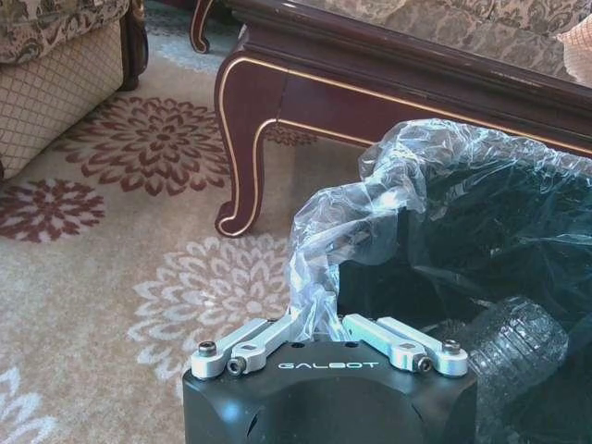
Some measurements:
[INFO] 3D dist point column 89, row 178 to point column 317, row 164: 66.7 cm
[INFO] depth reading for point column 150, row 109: 121.4 cm
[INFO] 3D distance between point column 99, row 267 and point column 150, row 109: 70.3 cm
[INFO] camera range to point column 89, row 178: 88.7 cm
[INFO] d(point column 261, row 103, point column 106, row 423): 55.5 cm
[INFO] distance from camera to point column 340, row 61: 59.2 cm
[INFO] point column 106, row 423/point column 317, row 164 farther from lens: point column 317, row 164
